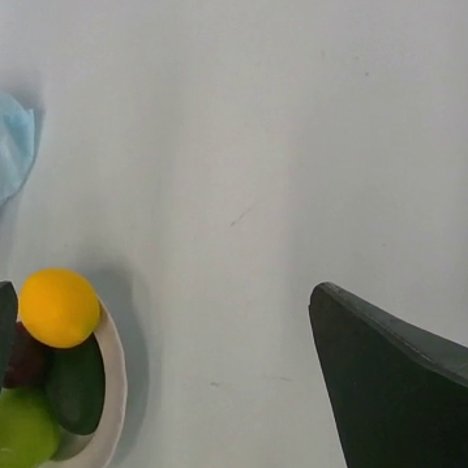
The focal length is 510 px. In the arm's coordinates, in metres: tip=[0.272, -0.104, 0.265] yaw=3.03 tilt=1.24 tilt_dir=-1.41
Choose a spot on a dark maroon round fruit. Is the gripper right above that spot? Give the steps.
Dark maroon round fruit: at (26, 368)
Going straight down, the gripper lands at: (392, 333)
Offset right in the picture ≈ -0.288 m
Offset up in the picture ≈ -0.022 m
Picture right, in the arm's axes = (cos(yaw), sin(yaw)) = (cos(3.03), sin(3.03)) = (-0.994, 0.111)
Picture up, in the arm's axes = (-sin(yaw), cos(yaw)) = (-0.111, -0.994)
Move = offset right × picture right + offset up × picture up = -0.288 × (-0.994, 0.111) + (-0.022) × (-0.111, -0.994) = (0.289, -0.010) m
New position = tip + move = (0.272, -0.104) + (0.289, -0.010) = (0.561, -0.114) m
Distance to move = √(0.289² + (-0.010)²) = 0.289 m
Lined up (within 0.02 m)? 0.289 ≥ 0.02, so no
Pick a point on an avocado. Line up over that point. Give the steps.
Avocado: at (76, 386)
Going straight down, the gripper lands at: (392, 333)
Offset right in the picture ≈ -0.258 m
Offset up in the picture ≈ -0.038 m
Picture right, in the arm's axes = (cos(yaw), sin(yaw)) = (cos(3.03), sin(3.03)) = (-0.994, 0.111)
Picture up, in the arm's axes = (-sin(yaw), cos(yaw)) = (-0.111, -0.994)
Move = offset right × picture right + offset up × picture up = -0.258 × (-0.994, 0.111) + (-0.038) × (-0.111, -0.994) = (0.261, 0.009) m
New position = tip + move = (0.272, -0.104) + (0.261, 0.009) = (0.533, -0.095) m
Distance to move = √(0.261² + 0.009²) = 0.261 m
Lined up to begin with (within 0.02 m)? 0.261 ≥ 0.02, so no
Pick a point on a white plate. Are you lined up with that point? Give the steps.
White plate: at (81, 458)
Going straight down, the gripper lands at: (392, 333)
Offset right in the picture ≈ -0.275 m
Offset up in the picture ≈ -0.102 m
Picture right, in the arm's axes = (cos(yaw), sin(yaw)) = (cos(3.03), sin(3.03)) = (-0.994, 0.111)
Picture up, in the arm's axes = (-sin(yaw), cos(yaw)) = (-0.111, -0.994)
Move = offset right × picture right + offset up × picture up = -0.275 × (-0.994, 0.111) + (-0.102) × (-0.111, -0.994) = (0.285, 0.071) m
New position = tip + move = (0.272, -0.104) + (0.285, 0.071) = (0.557, -0.033) m
Distance to move = √(0.285² + 0.071²) = 0.294 m
Lined up (within 0.02 m)? 0.294 ≥ 0.02, so no
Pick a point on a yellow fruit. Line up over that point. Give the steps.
Yellow fruit: at (59, 301)
Going straight down, the gripper lands at: (392, 333)
Offset right in the picture ≈ -0.242 m
Offset up in the picture ≈ 0.032 m
Picture right, in the arm's axes = (cos(yaw), sin(yaw)) = (cos(3.03), sin(3.03)) = (-0.994, 0.111)
Picture up, in the arm's axes = (-sin(yaw), cos(yaw)) = (-0.111, -0.994)
Move = offset right × picture right + offset up × picture up = -0.242 × (-0.994, 0.111) + 0.032 × (-0.111, -0.994) = (0.237, -0.059) m
New position = tip + move = (0.272, -0.104) + (0.237, -0.059) = (0.509, -0.163) m
Distance to move = √(0.237² + (-0.059)²) = 0.244 m
Lined up to begin with (within 0.02 m)? 0.244 ≥ 0.02, so no
